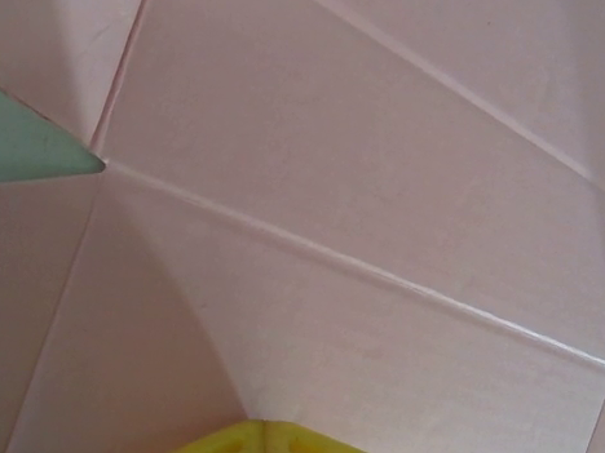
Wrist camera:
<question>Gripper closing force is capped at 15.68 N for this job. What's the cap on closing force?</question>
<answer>15.68 N</answer>
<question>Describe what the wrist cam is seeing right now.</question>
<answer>The view is mostly a pale pink surface crossed by straight raised or creased lines, with some soft shadows on it. A pale green pointed shape comes in from the left edge, and a yellow piece, probably part of the gripper, shows at the bottom.</answer>
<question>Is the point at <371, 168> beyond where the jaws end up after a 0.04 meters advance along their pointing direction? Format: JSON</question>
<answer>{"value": false}</answer>
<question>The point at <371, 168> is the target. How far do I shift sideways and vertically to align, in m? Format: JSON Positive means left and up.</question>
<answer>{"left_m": -0.020, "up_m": 0.045}</answer>
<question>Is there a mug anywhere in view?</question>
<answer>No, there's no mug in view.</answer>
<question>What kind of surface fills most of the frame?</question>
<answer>Pale pink, smooth, with straight creases or seams</answer>
